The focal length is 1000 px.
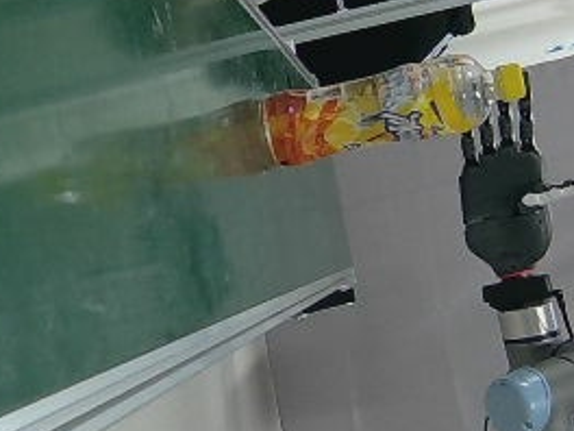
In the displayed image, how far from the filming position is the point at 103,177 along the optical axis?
1.333ft

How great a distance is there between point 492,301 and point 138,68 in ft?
3.043

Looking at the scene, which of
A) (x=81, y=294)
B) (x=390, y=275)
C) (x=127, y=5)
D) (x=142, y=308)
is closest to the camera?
(x=81, y=294)

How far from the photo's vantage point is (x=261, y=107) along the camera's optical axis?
91.3cm

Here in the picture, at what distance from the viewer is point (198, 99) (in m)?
0.638

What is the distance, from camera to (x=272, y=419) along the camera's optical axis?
1683 mm

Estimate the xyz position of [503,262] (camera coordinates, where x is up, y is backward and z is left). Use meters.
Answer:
(-0.061, -1.350, -0.283)

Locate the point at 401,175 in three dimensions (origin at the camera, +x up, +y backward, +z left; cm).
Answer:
(6.9, -171.8, -19.2)

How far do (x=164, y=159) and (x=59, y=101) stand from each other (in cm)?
14.6

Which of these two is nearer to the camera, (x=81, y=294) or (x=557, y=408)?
(x=81, y=294)

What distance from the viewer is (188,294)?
20.06 inches

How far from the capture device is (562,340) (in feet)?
4.315

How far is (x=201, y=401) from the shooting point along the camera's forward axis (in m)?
1.245

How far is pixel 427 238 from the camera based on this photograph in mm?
1707

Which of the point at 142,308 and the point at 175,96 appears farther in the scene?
the point at 175,96

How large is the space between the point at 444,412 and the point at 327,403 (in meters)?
0.195

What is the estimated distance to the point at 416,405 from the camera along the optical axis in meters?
1.707

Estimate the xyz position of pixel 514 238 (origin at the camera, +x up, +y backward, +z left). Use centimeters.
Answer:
(-2.9, -133.0, -29.3)

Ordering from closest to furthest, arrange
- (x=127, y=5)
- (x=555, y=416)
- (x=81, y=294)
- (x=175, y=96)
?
(x=81, y=294)
(x=127, y=5)
(x=175, y=96)
(x=555, y=416)

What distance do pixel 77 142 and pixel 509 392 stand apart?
89.8 cm

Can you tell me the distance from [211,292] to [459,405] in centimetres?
119.8

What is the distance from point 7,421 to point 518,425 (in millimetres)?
976

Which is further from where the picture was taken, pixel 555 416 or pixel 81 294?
pixel 555 416
